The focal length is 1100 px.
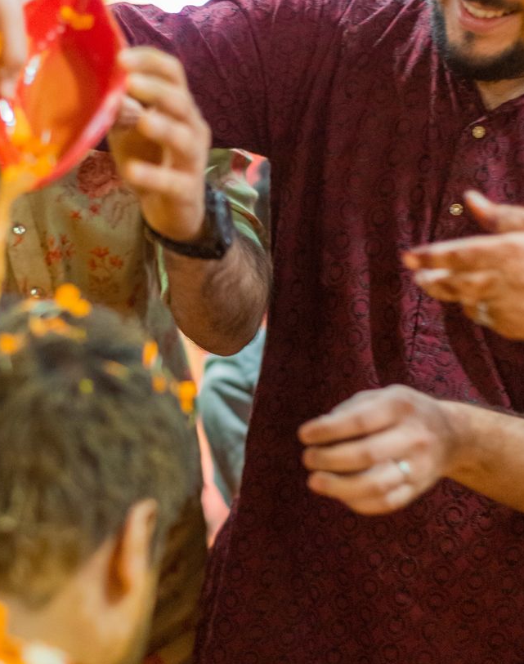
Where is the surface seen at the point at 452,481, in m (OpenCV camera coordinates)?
(0.28, 0.22, 1.63)

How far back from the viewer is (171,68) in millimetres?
1243

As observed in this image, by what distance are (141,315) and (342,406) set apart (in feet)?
1.85

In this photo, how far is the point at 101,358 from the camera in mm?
1207

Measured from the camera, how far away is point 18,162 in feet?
3.98

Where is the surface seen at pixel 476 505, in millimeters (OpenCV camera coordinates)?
(316, 255, 1629)

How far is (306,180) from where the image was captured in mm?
1678

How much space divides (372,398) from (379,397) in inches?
0.4

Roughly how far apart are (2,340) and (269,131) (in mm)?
656

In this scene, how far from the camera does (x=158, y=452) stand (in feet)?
3.97

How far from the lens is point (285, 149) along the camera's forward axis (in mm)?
1696

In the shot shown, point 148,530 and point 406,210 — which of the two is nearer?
point 148,530

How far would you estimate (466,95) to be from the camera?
1.63m

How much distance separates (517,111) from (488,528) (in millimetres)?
611

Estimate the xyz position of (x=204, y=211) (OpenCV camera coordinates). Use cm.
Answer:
(-8, -16, 145)

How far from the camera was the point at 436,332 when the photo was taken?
1.61 metres

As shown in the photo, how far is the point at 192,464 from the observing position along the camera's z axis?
1460 millimetres

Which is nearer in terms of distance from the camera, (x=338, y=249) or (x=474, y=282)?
(x=474, y=282)

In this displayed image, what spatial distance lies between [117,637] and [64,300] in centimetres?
42

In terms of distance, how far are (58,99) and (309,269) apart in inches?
21.4
